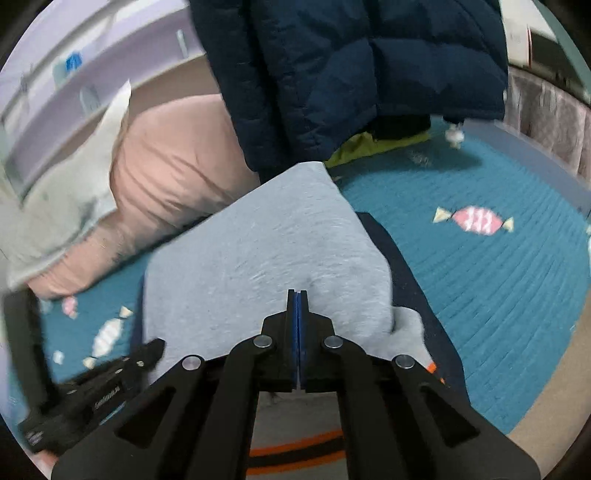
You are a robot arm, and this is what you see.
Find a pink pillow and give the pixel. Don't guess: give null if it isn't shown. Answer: <174, 166>
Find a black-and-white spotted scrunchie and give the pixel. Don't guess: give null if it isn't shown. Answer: null
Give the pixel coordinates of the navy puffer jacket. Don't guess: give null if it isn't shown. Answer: <351, 67>
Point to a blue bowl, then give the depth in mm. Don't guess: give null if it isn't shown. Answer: null
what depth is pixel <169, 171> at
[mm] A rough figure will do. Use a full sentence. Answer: The camera is separated from pixel <169, 171> by 306 mm.
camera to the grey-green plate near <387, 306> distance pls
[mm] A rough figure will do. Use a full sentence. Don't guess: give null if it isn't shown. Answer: null
